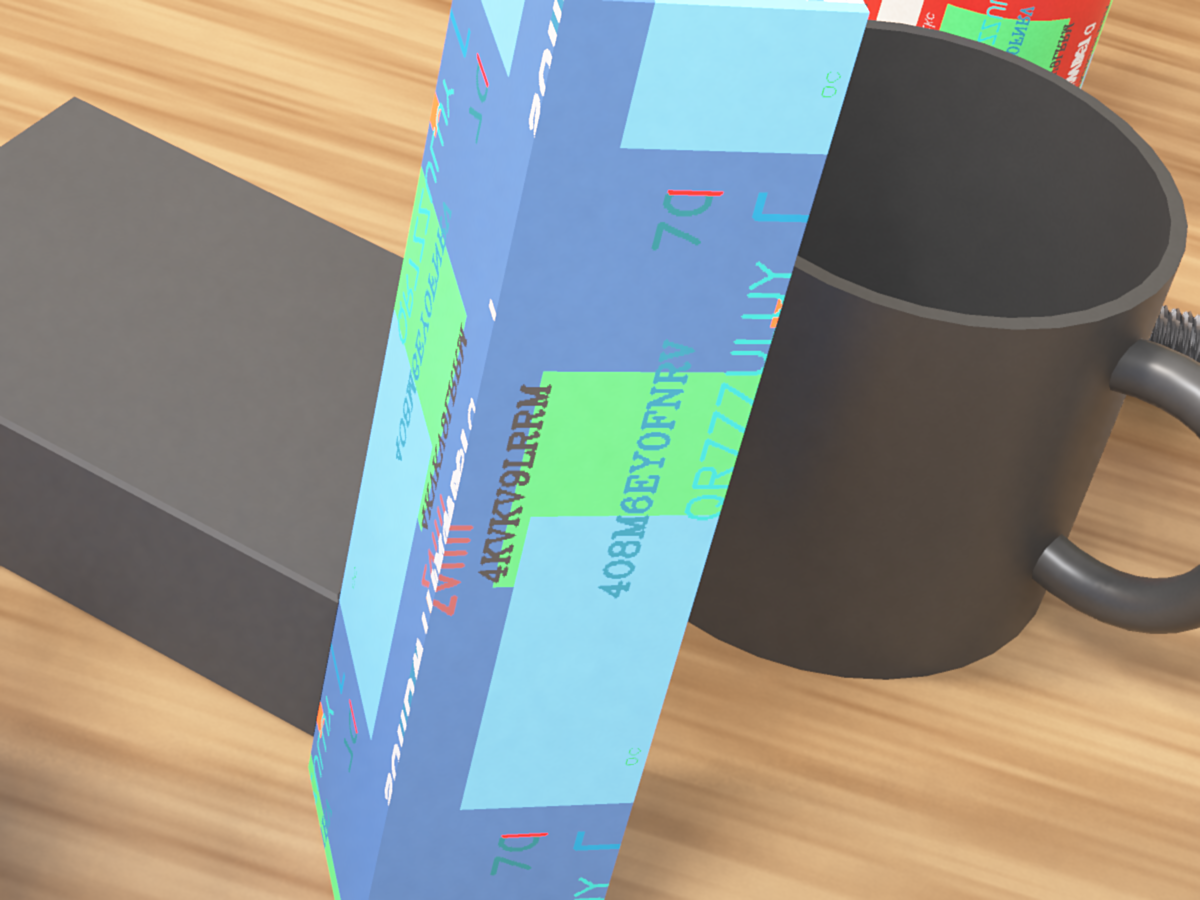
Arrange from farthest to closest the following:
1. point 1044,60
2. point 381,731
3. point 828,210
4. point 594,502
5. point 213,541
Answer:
point 1044,60
point 828,210
point 213,541
point 381,731
point 594,502

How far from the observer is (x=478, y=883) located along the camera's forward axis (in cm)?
42.3

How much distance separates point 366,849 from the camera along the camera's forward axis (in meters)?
0.42

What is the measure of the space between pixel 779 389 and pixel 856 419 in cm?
1.4

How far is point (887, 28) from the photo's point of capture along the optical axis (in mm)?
521

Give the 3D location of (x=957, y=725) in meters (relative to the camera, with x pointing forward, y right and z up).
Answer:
(0.502, 0.064, -0.049)

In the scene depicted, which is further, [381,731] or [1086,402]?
[1086,402]

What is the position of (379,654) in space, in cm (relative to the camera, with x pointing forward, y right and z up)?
(41.2, -3.2, -3.0)

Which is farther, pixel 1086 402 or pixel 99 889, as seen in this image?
pixel 1086 402

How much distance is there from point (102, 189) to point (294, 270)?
0.131 feet

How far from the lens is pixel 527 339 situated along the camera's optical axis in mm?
353

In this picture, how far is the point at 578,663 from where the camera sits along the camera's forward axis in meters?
0.40

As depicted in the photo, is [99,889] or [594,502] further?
[99,889]

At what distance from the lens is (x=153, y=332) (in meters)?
0.49

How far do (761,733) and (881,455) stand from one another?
0.181 ft

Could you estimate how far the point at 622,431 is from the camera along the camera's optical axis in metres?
0.37

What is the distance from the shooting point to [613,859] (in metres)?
0.43

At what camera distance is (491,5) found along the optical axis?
351 millimetres

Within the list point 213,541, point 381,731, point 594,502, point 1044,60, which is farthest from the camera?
point 1044,60

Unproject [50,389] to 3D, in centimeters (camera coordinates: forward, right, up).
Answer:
(47.3, -9.2, 1.0)

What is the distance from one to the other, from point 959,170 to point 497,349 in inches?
8.10

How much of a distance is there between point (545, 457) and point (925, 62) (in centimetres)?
18.7

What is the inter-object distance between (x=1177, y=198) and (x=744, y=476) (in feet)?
0.30
